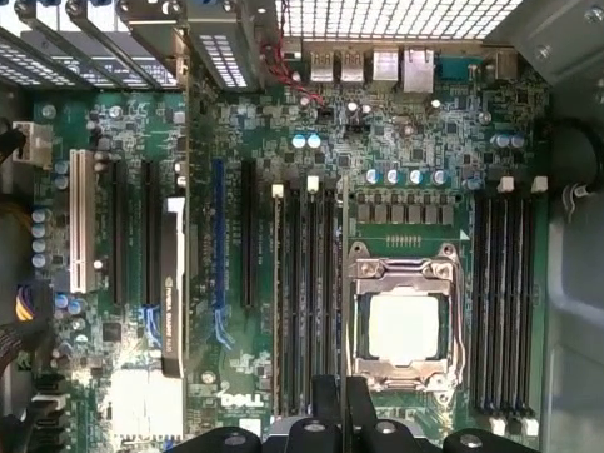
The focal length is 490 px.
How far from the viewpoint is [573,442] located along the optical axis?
0.900 feet

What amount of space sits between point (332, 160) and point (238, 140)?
5.9cm

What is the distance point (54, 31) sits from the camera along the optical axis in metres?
0.21

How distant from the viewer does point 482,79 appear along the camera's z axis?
30.5cm

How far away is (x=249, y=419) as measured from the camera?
308 mm

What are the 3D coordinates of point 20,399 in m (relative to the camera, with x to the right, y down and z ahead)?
(-0.173, 0.106, 0.296)

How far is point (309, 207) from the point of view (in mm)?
301

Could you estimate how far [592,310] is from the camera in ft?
0.86

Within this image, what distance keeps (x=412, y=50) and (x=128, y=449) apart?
29.7 cm

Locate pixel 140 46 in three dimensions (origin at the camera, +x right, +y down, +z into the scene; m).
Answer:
(-0.075, -0.083, 0.230)

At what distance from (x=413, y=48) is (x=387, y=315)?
0.513 ft

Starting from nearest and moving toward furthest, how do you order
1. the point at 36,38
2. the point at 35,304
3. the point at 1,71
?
the point at 36,38 < the point at 1,71 < the point at 35,304

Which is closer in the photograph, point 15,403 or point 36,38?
point 36,38

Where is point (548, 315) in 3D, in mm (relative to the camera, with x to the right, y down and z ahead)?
(155, 56, 307)

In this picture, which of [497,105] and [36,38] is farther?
[497,105]

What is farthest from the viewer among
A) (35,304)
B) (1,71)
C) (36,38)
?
(35,304)

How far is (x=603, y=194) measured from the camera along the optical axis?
258mm

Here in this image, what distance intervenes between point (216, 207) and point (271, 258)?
4.6 cm

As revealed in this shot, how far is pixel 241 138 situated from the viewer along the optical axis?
0.31 metres

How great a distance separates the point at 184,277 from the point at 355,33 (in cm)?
15.3

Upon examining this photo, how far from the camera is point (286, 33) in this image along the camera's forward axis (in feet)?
0.86

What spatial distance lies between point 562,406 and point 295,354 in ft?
0.53

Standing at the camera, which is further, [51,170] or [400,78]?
[51,170]
